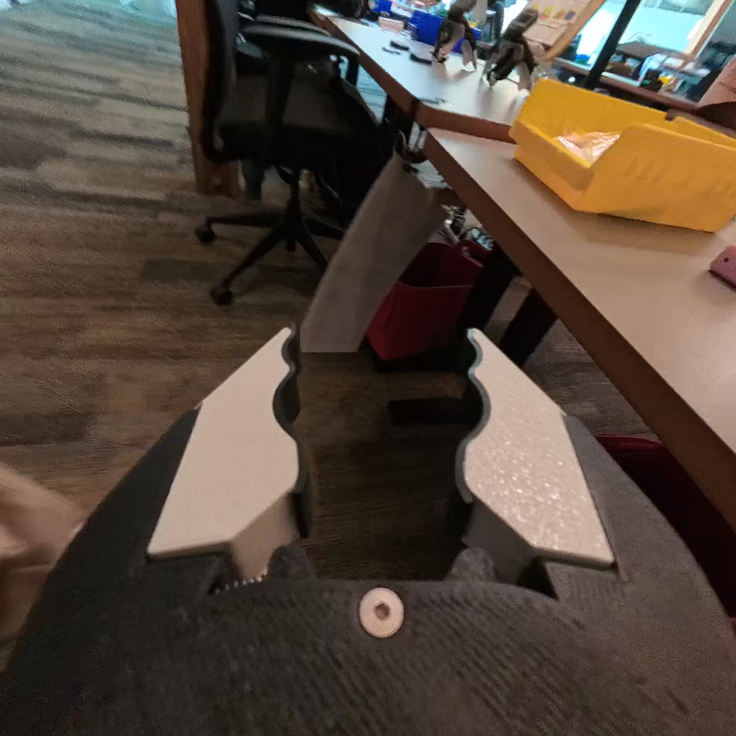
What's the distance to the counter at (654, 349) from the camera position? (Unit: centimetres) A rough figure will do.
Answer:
27 cm
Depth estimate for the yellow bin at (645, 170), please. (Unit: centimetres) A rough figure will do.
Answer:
41 cm
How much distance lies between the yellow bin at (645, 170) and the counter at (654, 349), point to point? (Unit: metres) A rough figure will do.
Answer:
0.29 m
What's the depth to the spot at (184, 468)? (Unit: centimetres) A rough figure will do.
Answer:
8 cm
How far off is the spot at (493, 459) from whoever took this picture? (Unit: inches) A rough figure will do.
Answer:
3 in
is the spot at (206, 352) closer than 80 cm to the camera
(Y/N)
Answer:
N
